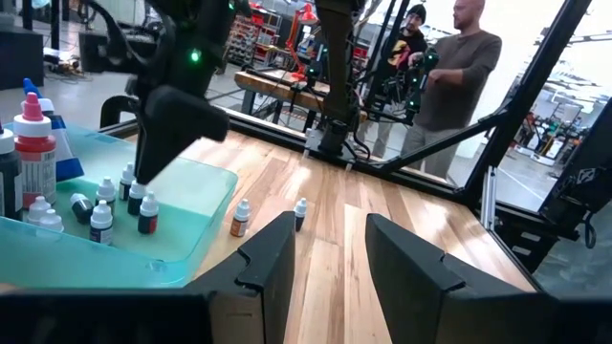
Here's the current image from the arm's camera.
- Check whether the white-capped bottle at 100,223 lies right of the TCP.
A: No
B: Yes
- A
- 110 mm forward along the gripper axis — would that still leave it short of the white-capped bottle at 100,223?
A: No
B: Yes
- B
